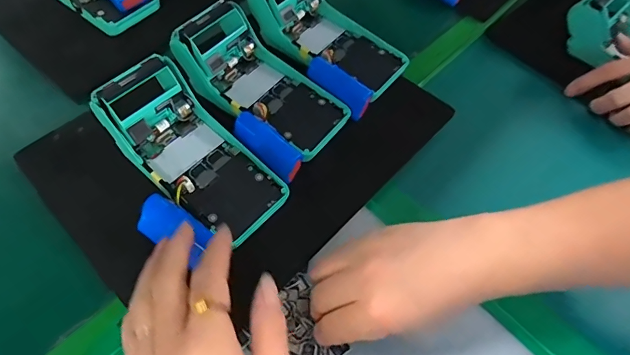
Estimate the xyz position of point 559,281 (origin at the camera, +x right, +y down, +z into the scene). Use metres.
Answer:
(0.150, 0.064, 0.280)

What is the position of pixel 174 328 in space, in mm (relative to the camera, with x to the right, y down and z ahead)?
(-74, 78, 219)

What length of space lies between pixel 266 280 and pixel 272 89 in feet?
0.70

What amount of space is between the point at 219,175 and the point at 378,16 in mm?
329

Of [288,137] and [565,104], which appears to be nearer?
[288,137]

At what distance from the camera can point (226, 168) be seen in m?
0.36

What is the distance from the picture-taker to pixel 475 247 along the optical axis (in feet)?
0.92

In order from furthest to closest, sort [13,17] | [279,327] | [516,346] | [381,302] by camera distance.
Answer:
[13,17]
[516,346]
[381,302]
[279,327]

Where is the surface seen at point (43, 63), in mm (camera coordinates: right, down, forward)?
(-306, -128, 447)

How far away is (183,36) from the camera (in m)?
0.36

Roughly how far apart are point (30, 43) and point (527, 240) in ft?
1.72

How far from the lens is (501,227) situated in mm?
289

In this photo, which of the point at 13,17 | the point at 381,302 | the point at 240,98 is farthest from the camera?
the point at 13,17

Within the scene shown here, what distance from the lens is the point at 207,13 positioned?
1.259 feet

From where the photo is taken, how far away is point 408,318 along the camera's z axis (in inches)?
10.53

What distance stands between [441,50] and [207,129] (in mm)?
306

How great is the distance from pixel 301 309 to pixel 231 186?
0.373 ft

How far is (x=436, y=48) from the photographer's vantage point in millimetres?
520

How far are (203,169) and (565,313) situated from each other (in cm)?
32.0

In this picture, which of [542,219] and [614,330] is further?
[614,330]

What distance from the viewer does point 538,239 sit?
284mm

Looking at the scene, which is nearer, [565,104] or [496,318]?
[496,318]

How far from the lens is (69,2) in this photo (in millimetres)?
441
